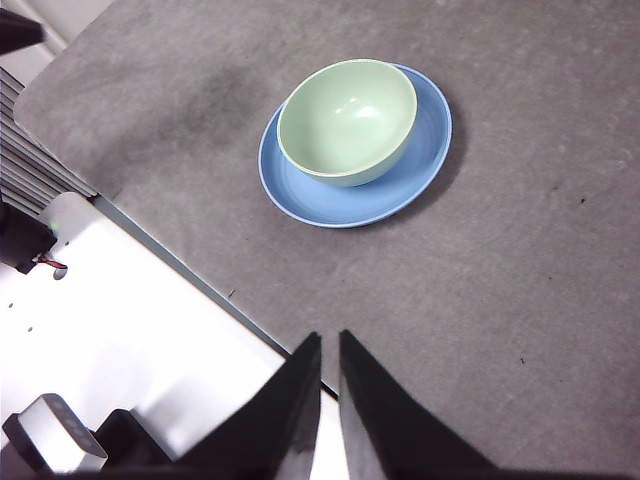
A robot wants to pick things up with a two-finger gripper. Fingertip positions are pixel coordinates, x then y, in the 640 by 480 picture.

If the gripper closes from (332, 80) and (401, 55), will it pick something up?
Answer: No

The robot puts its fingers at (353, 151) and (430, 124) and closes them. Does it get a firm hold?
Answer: Yes

